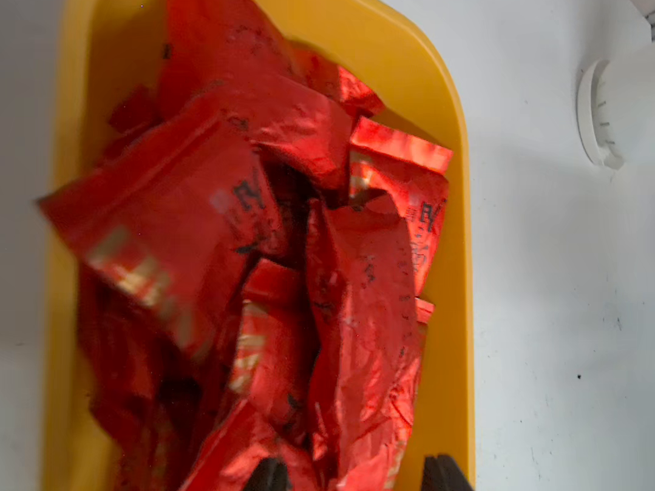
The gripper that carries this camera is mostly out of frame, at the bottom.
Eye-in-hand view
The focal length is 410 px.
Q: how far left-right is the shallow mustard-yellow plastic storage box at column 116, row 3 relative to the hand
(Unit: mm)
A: 68 mm to the left
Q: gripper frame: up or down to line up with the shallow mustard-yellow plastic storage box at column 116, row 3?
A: up
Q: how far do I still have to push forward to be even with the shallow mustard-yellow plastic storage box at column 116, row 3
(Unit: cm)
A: 6.8 cm
